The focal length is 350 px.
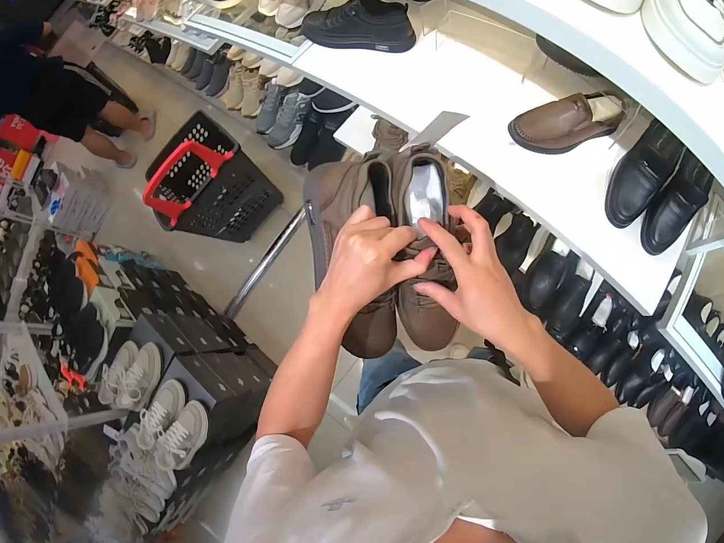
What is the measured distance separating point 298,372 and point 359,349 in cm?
10.5

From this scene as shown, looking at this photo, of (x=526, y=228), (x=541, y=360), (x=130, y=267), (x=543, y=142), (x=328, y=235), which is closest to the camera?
(x=541, y=360)

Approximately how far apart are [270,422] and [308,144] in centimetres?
102.7

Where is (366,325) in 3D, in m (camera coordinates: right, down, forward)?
(0.006, 0.071, 0.456)

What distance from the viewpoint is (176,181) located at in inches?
52.09

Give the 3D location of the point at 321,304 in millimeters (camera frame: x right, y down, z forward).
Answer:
(-45, 36, 383)

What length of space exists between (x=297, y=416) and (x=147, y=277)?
1277mm

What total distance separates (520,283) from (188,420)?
1017mm

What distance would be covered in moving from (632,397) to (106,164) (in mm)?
3013

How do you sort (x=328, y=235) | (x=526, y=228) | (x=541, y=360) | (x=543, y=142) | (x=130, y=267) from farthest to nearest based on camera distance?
(x=130, y=267) > (x=526, y=228) > (x=543, y=142) > (x=328, y=235) > (x=541, y=360)

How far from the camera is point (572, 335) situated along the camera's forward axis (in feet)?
3.035

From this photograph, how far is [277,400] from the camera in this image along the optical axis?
39.8 cm

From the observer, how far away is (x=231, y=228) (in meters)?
1.368

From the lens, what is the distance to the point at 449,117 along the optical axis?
312 mm

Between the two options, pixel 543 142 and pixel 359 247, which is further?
pixel 543 142

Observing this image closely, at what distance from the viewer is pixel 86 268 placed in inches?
39.38

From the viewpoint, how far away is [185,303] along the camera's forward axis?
1358 millimetres

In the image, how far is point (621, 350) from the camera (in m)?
0.903

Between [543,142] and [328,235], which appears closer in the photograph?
[328,235]

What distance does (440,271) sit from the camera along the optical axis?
398mm

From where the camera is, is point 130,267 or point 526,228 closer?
point 526,228

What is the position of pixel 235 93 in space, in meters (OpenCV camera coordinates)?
(-0.552, -0.768, 1.302)

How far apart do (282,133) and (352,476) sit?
123.6 cm
